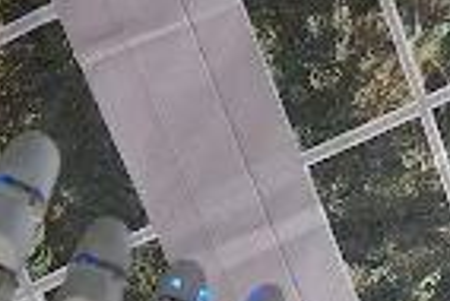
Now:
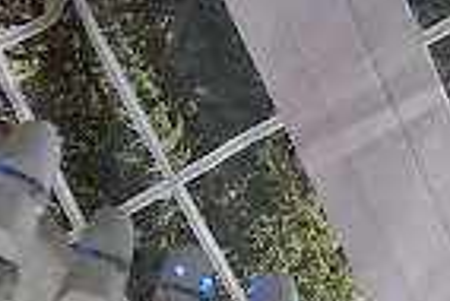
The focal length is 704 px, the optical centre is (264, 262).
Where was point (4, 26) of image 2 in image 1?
out of view
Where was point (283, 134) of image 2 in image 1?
[155, 246]
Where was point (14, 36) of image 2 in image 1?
out of view
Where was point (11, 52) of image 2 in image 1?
out of view
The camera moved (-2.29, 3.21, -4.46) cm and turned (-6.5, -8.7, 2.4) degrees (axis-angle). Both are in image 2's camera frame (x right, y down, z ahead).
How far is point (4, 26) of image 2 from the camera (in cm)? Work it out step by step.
Same point in image 1: out of view, so can't triangulate
Estimated depth ≈ 71.6 cm
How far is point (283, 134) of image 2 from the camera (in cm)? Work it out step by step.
Same point in image 1: (155, 246)
Lens distortion: small, but non-square pixels can throw off triangulation
Estimated depth ≈ 71.2 cm
